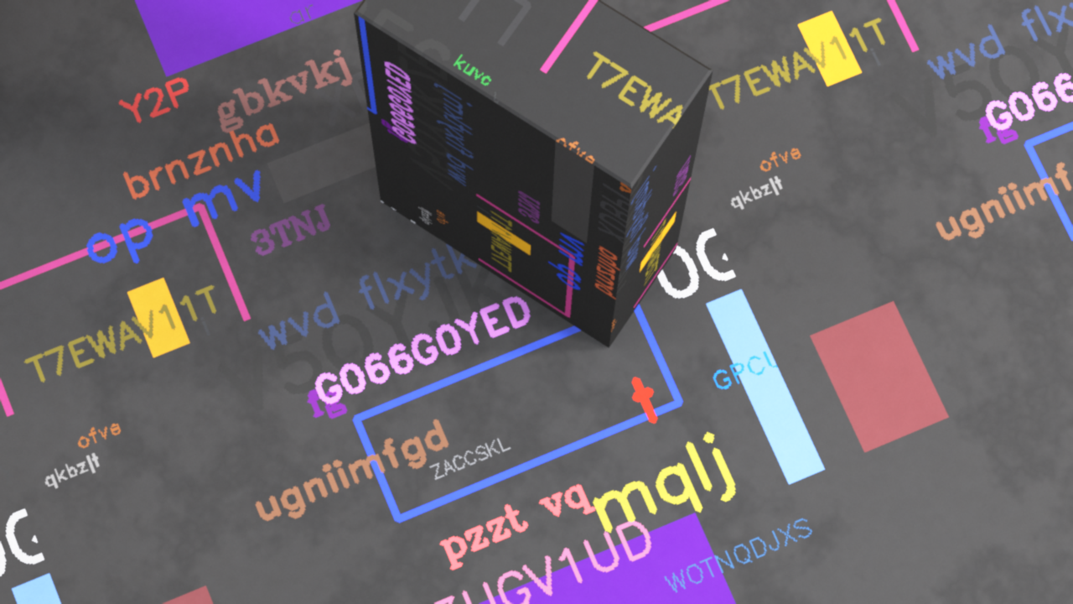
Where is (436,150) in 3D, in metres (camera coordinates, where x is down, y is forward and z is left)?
(-0.045, 0.814, 0.030)

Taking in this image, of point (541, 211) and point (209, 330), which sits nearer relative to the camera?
point (541, 211)

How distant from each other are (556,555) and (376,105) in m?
0.163

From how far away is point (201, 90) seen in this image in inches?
36.10

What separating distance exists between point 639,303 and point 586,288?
0.054 metres

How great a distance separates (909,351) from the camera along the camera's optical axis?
895mm

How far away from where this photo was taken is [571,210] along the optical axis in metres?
0.785

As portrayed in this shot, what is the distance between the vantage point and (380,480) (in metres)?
0.881

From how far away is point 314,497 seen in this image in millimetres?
880

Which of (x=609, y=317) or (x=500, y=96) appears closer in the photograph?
(x=500, y=96)

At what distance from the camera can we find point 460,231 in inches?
34.58

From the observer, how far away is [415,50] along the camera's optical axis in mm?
743

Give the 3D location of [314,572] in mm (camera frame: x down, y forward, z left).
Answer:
(86, 873, 71)

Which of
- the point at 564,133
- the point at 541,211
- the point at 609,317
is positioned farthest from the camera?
the point at 609,317

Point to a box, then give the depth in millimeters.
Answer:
(536, 142), 748 millimeters

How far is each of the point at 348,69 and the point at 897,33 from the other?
0.609 feet

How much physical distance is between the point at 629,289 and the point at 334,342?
0.104 m

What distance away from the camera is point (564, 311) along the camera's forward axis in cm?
88.7
